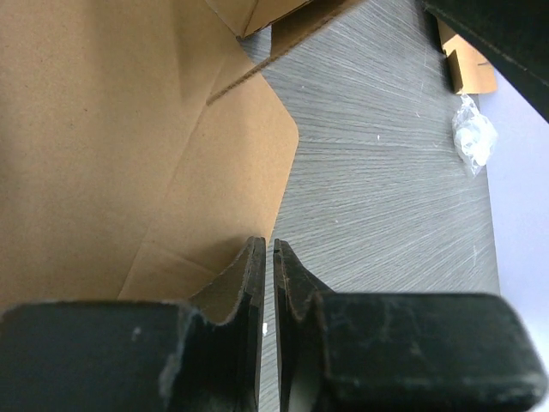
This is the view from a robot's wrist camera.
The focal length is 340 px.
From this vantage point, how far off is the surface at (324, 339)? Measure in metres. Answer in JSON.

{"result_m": 0.033}

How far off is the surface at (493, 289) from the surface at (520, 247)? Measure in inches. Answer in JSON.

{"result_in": 4.4}

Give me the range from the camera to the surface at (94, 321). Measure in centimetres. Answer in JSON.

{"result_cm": 3.3}

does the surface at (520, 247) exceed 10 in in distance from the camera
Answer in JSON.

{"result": true}

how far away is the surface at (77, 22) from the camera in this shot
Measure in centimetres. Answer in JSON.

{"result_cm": 10.5}

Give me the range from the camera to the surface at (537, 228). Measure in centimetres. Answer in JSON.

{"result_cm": 54.1}

